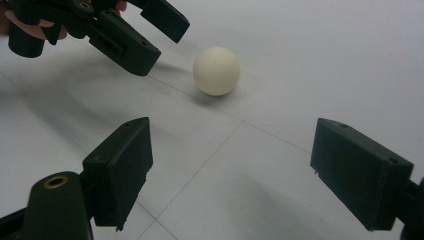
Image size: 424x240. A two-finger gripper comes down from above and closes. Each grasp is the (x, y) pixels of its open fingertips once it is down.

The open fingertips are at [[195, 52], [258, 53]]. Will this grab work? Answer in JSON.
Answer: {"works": false, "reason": "misses"}

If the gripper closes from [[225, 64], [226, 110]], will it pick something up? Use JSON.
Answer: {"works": true}

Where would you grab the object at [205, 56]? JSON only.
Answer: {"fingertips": [[181, 83], [255, 84]]}

